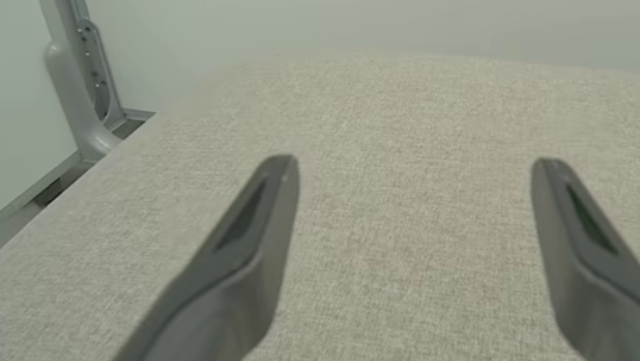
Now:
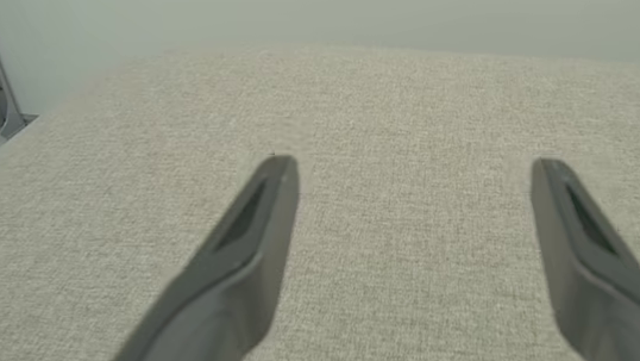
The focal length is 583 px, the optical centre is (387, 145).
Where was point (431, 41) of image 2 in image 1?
[516, 51]
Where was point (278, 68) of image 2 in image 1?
[383, 74]
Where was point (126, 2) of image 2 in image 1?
[224, 6]
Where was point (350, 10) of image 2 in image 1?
[437, 19]
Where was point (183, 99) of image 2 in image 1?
[296, 100]
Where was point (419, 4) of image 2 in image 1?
[507, 15]
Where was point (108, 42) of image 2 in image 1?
[205, 43]
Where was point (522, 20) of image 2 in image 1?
[612, 34]
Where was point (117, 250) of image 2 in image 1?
hidden
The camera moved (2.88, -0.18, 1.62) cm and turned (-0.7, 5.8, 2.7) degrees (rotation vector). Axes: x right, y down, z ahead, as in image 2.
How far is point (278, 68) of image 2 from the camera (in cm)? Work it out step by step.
Match in image 1: (383, 74)
Lens distortion: small
Without the rotation = (383, 74) rotated by (0.7, -5.8, -2.7) degrees = (320, 68)
Disparity in x = 320 - 278 = 42 px
Pixels from centre = 320 - 387 = -67 px
Depth = (focal length * move right - pixels from centre * move ahead) / disparity = (583 * 2.88 - (-67) * 1.62) / 42 = (1679.04 - (-108.54)) / 42 = 1787.58 / 42 = 42.6 cm
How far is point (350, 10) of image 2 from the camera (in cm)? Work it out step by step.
Match in image 1: (437, 19)
Lens distortion: small
Without the rotation = (437, 19) rotated by (0.7, -5.8, -2.7) degrees = (372, 11)
Disparity in x = 372 - 350 = 22 px
Pixels from centre = 372 - 387 = -15 px
Depth = (focal length * move right - pixels from centre * move ahead) / disparity = (583 * 2.88 - (-15) * 1.62) / 22 = (1679.04 - (-24.3)) / 22 = 1703.34 / 22 = 77.4 cm
